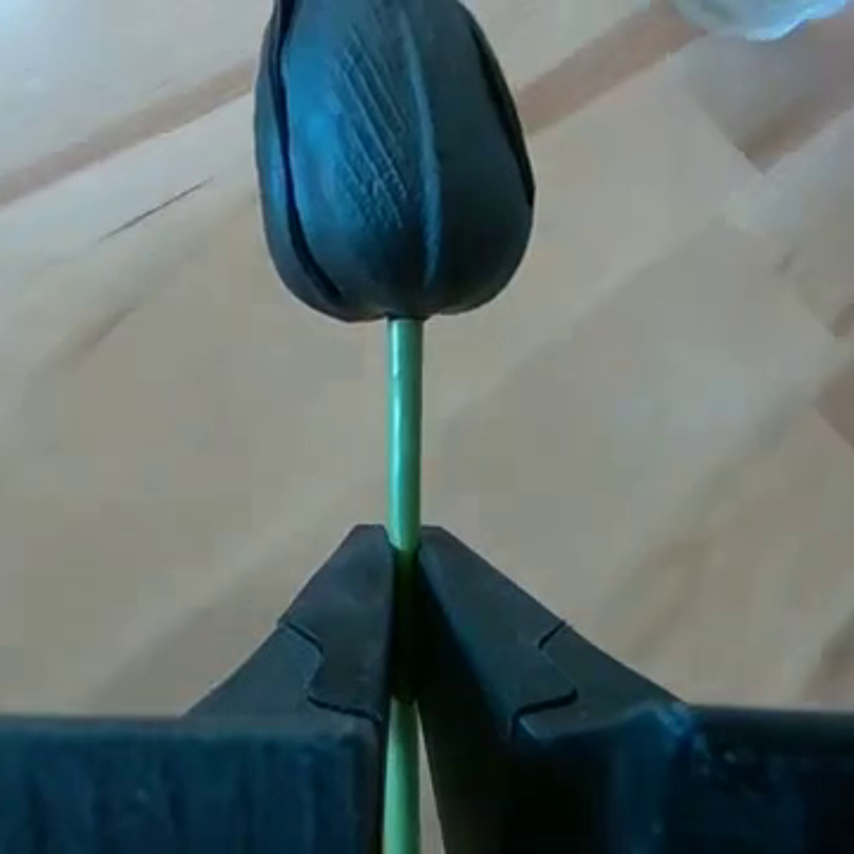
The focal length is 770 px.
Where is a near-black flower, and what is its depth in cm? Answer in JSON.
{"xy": [387, 131], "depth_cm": 8.1}
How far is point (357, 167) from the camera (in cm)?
8.2
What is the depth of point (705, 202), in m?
0.20
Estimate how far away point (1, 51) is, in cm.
16.6
